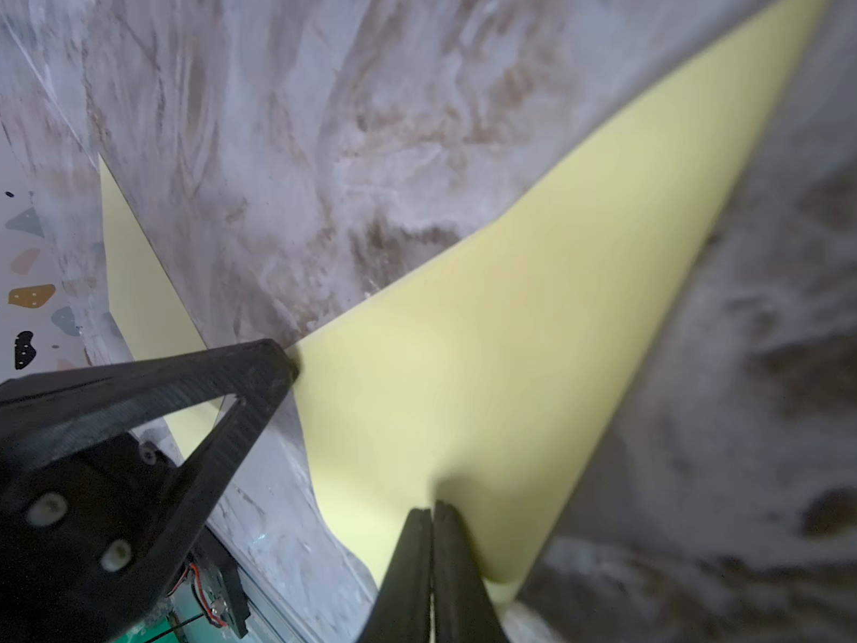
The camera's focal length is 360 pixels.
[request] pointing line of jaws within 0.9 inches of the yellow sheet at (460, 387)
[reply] no
